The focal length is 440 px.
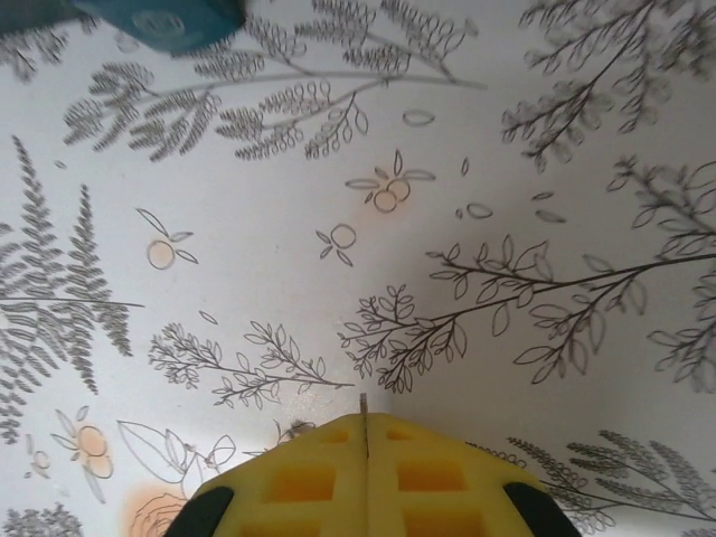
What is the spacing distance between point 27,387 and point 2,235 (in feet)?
0.161

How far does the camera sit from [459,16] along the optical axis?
0.287 feet

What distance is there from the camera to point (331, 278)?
10.4 centimetres

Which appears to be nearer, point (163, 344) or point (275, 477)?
point (275, 477)

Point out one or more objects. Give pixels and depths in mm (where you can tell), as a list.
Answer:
- key [364,405]
- blue box [168,20]: 91 mm

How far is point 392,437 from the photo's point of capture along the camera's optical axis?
0.081 m

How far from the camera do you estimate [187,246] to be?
0.374 feet

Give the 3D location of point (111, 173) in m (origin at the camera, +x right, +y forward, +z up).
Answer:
(-0.068, 0.118, 0.026)

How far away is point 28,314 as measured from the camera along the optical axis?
134 millimetres

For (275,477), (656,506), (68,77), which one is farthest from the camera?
(68,77)

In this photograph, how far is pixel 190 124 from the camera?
10.9 cm

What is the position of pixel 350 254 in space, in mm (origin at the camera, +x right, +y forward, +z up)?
(-2, 101, 3)

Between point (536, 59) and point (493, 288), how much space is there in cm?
4.6

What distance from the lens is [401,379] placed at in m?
0.102

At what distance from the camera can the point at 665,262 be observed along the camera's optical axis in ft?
0.273

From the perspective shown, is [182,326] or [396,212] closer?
[396,212]

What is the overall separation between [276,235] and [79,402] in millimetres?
87

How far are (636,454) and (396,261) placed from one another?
64mm
